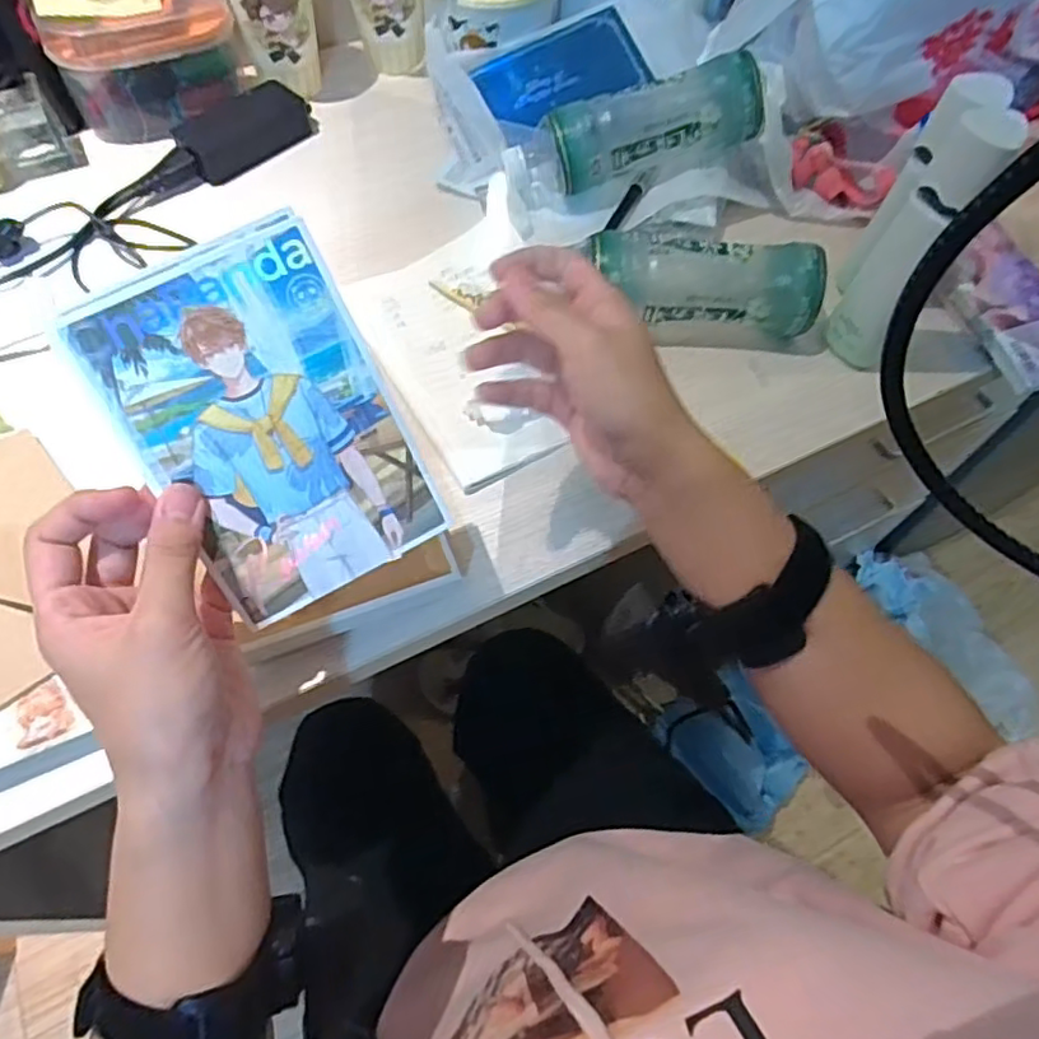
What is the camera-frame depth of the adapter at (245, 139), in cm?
62.0
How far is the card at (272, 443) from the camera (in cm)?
29.6
